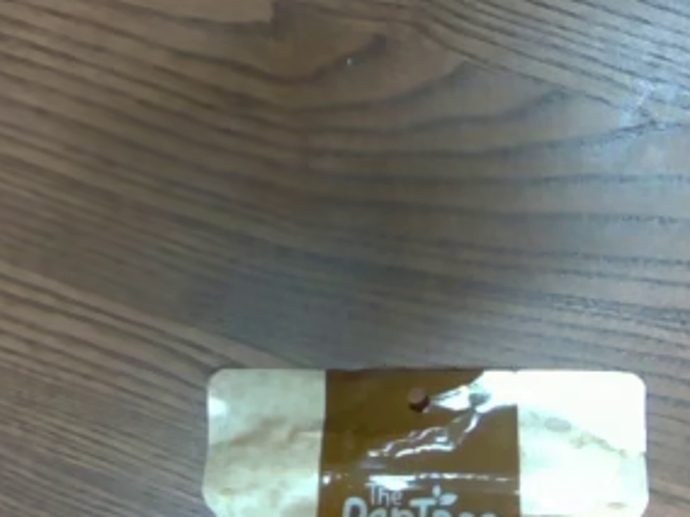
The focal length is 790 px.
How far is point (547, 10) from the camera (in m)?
0.260
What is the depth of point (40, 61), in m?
0.280
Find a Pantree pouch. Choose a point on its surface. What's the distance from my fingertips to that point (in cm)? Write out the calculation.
Where the fingertips would meet: pixel (381, 487), depth ≈ 9.5 cm
Pantree pouch: pixel (426, 493), depth ≈ 27.1 cm
Ahead = object depth − fingertip depth = 27.1 − 9.5 = 17.6 cm
Right of the fingertips ≈ 1.4 cm
Down from the fingertips ≈ 6.4 cm
Straight-line distance = √(ahead² + right² + down²) = √(17.6² + 1.4² + 6.4²) = 18.8 cm
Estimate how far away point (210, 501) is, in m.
0.284
